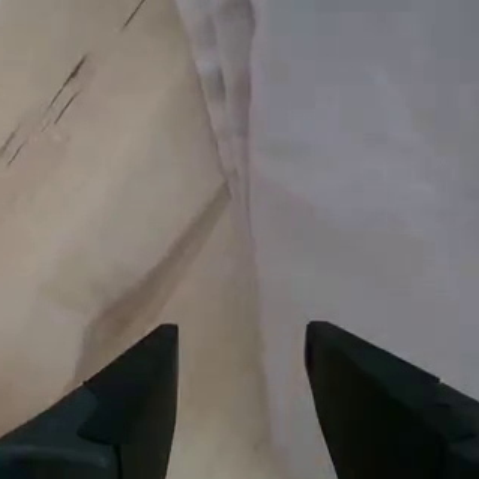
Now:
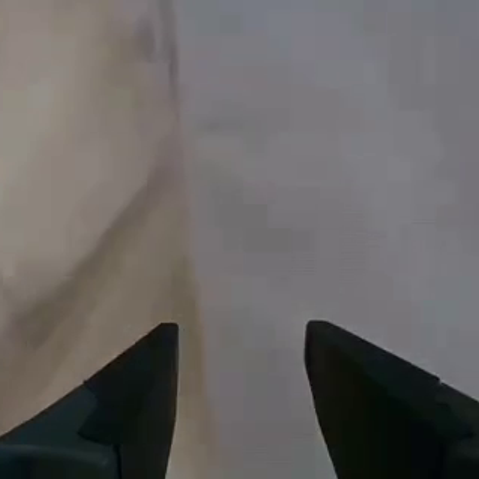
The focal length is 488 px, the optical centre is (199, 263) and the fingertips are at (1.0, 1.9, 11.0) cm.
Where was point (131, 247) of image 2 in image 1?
[199, 250]
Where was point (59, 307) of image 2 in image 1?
[138, 301]
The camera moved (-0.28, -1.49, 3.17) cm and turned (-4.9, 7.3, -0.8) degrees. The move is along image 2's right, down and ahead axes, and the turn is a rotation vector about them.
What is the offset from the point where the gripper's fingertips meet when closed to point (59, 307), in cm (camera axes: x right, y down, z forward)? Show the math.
Same point in image 1: (138, 301)
Lens distortion: small
Corrected for the turn = (138, 301) rotated by (4.9, -7.3, 0.8) degrees = (73, 258)
Disparity in y = 258 - 307 = -49 px
Pixels from centre = 258 - 263 = -5 px
Depth = (focal length × move down - pixels from centre × move ahead) / disparity = (488 × (-1.49) - (-5) × 3.17) / (-49) = (-727.12 - (-15.85)) / (-49) = -711.27 / (-49) = 14.5 cm
Right of the camera = (x - centre x) × depth / focal length = (59 - 199) × 14.5 / 488 = -4.2 cm
Down from the camera = (y - centre y) × depth / focal length = (307 - 263) × 14.5 / 488 = 1.3 cm
Offset = (right, down, depth) - fingertips = (-4.2, 1.3, 14.5) - (1.0, 1.9, 11.0) = (-5.2, -0.6, 3.5) cm
If I closed now, would that point be between the fingertips? no
